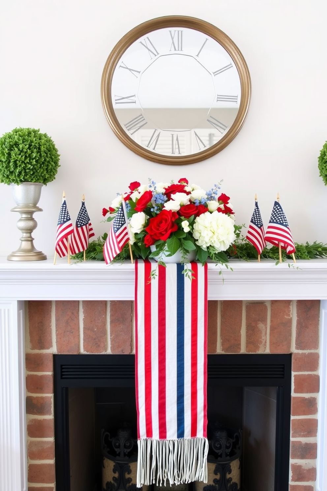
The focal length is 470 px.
> I'd like to know the distance between the surface at x=240, y=410 and the floral arrangement at x=177, y=221. Use m. Answer in a sentence.
The straight-line distance between the surface at x=240, y=410 and the floral arrangement at x=177, y=221 is 1.05 m.
> Which one is closer up, the red brick at x=280, y=326 or the surface at x=240, y=410? Answer in a sentence.
Out of the red brick at x=280, y=326 and the surface at x=240, y=410, closest to the camera is the red brick at x=280, y=326.
> what is distance of the floral arrangement at x=177, y=221 to the camera
Use m. Answer in a sentence.
Relative to the camera, the floral arrangement at x=177, y=221 sits at a depth of 1.62 m.
> Give me the depth of the striped table runner at x=170, y=374. Use m. Answer in a sentence.
From the viewpoint of this photo, the striped table runner at x=170, y=374 is 1.72 m away.
> Checking: how far is the silver pedestal urn at x=26, y=220 from my camera right now, in m? Answer in a sentence.
In this image, the depth of the silver pedestal urn at x=26, y=220 is roughly 1.79 m.
> Estimate the distance between the camera and the mirror glass at x=176, y=90. Use m. Answer in a sentence.
The range from the camera to the mirror glass at x=176, y=90 is 1.95 m.
> The silver pedestal urn at x=26, y=220 to the white ceramic vase at x=173, y=256, how far, in m? Reply in plain English.
Straight-line distance, the silver pedestal urn at x=26, y=220 to the white ceramic vase at x=173, y=256: 0.59 m.
